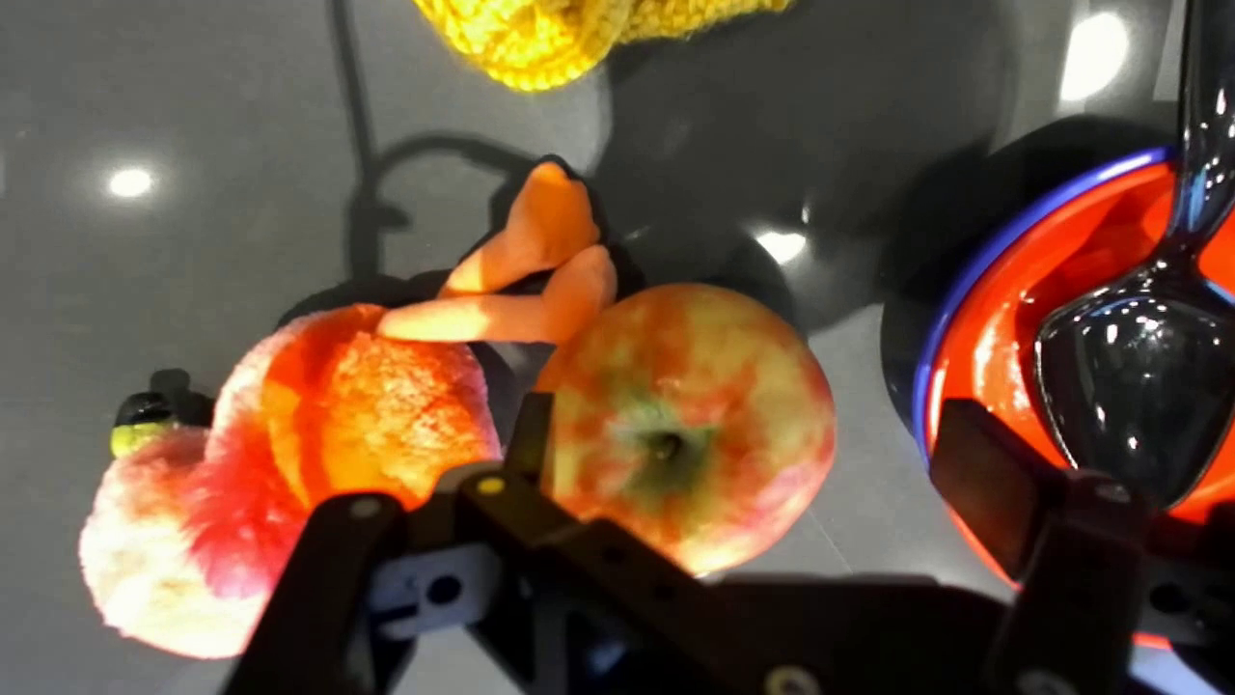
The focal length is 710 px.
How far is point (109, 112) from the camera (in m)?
0.251
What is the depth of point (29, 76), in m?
0.249
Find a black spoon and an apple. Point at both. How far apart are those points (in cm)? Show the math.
Black spoon: pixel (1134, 348), depth ≈ 20.4 cm
Apple: pixel (692, 430), depth ≈ 18.9 cm
Difference in the image plane ≈ 13.1 cm
Depth difference = 20.4 − 18.9 = 1.5 cm
Straight-line distance = √(difference in the image plane² + depth difference²) = √(13.1² + 1.5²) = 13.2 cm
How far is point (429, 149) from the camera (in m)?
0.244
